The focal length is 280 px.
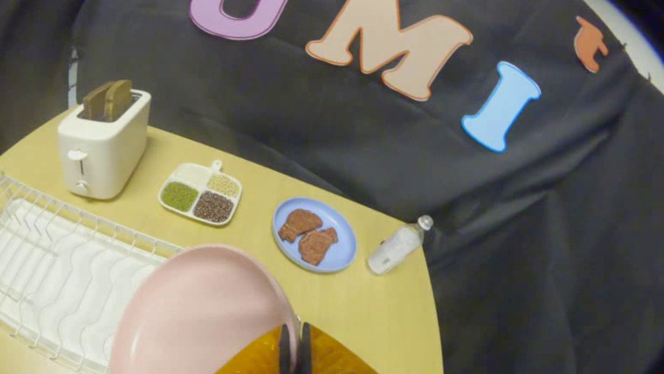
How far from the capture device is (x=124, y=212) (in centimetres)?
44.4

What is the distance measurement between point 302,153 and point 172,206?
1.472 ft

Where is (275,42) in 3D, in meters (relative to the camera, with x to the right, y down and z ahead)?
(-0.133, -0.443, 0.642)

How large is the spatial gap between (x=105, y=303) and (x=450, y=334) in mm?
1027

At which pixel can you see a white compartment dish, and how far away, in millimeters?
[201,193], 572 millimeters

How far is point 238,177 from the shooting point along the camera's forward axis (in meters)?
0.666

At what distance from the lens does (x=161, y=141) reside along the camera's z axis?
640 millimetres

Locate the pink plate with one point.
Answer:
(191, 325)

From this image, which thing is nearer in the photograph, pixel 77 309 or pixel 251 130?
pixel 77 309

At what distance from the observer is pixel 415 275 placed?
2.300 feet

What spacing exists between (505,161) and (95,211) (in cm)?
108.4

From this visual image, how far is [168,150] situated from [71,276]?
1.451ft

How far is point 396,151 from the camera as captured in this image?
0.814 meters

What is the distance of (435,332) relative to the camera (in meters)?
0.588

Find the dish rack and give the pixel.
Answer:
(37, 265)

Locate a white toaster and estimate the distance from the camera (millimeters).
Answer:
[104,143], 355 millimeters

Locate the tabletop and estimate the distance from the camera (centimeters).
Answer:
(380,312), 56.3 centimeters

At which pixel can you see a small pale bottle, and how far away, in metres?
(398, 246), 0.583 metres

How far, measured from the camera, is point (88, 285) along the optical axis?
288 mm

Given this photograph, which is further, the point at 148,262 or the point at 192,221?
the point at 192,221

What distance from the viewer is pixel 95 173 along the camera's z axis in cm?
37.8

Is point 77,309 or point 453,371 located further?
point 453,371

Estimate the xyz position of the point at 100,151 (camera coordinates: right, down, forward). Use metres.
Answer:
(-0.389, -0.086, 0.359)
